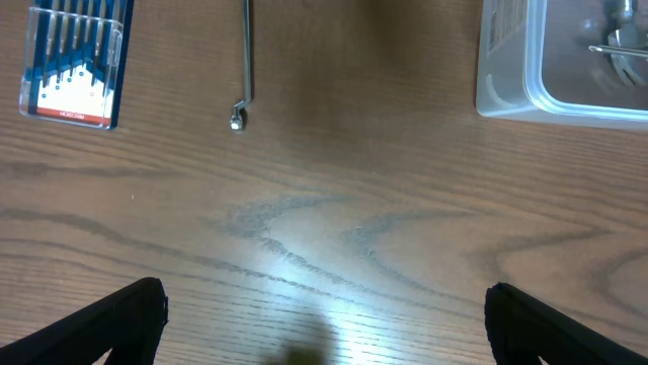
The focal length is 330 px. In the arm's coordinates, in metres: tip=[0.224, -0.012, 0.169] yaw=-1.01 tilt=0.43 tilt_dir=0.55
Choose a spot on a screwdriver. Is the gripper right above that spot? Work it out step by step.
Screwdriver: pixel (53, 34)
Spot straight below the gripper: (324, 218)
Error right in the image ≈ -0.223 m
Error up in the image ≈ 0.148 m
Image right, in the arm's axes = (cos(yaw), sin(yaw)) = (cos(-1.01), sin(-1.01)) = (0.532, -0.847)
Image up, in the arm's axes = (-sin(yaw), cos(yaw)) = (0.847, 0.532)
Move = error right × image right + error up × image up = -0.223 × (0.532, -0.847) + 0.148 × (0.847, 0.532) = (0.007, 0.268) m
Goal = tip + move = (0.224, -0.012) + (0.007, 0.268) = (0.231, 0.256) m
Distance to move = √(0.007² + 0.268²) = 0.268 m
Lined up (within 0.02 m)? 0.268 ≥ 0.02, so no
